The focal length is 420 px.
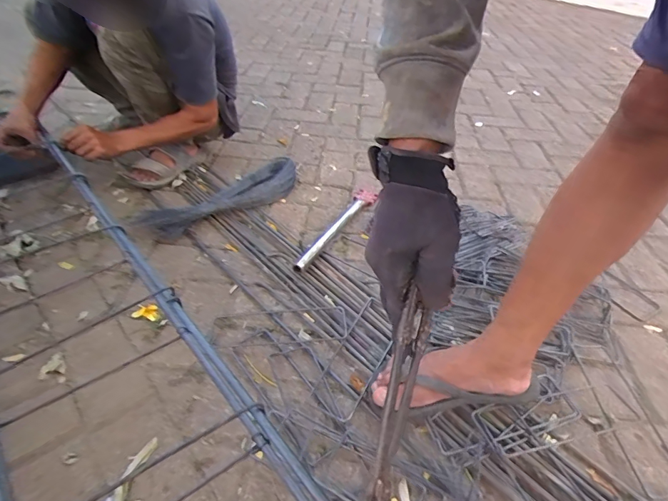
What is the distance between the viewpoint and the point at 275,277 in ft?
2.709

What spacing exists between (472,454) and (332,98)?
1374 millimetres

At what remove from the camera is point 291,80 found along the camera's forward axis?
1.787 metres

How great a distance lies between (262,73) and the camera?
71.70 inches

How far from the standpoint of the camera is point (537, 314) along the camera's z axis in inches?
22.17

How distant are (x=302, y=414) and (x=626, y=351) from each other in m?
0.585

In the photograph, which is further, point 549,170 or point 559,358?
point 549,170

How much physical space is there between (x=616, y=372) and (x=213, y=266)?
29.86 inches

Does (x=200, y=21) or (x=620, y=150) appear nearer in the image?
(x=620, y=150)

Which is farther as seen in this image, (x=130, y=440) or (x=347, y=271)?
(x=347, y=271)

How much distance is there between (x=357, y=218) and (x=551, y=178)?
2.071 ft

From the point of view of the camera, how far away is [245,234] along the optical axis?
92.6cm

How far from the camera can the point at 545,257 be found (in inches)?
21.21

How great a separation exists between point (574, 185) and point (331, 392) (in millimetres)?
449

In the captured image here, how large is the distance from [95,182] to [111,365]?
472mm

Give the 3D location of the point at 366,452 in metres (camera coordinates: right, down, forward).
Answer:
(0.045, 0.279, 0.582)

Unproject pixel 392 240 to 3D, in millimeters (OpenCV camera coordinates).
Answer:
(48, -8, 349)

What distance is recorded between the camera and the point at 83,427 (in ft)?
1.921

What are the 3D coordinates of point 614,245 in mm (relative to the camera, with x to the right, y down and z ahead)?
(338, -6, 506)

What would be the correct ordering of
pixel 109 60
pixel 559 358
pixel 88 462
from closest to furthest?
pixel 88 462
pixel 559 358
pixel 109 60

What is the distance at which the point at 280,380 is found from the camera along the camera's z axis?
67.8 centimetres

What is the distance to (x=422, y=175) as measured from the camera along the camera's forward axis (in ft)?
1.128

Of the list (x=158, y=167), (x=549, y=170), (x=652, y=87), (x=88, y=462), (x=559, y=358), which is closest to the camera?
(x=652, y=87)
